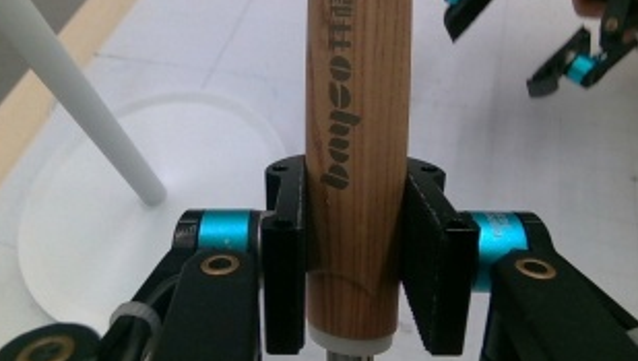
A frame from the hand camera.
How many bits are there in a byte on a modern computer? Eight
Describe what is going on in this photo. A black gripper with blue-green metallic parts is holding a wooden handle with dark lettering on it. To the left, a white pole rises from a round white disc on a pale surface. Part of another black and blue-green mechanism shows at the top right.
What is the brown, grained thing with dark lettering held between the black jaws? A wooden handle
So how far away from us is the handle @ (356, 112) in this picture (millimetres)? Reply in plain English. Roughly 81 mm.
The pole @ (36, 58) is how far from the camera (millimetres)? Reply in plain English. Close to 204 mm.
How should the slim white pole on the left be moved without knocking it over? Grip it firmly and lift it slowly, keeping it upright.
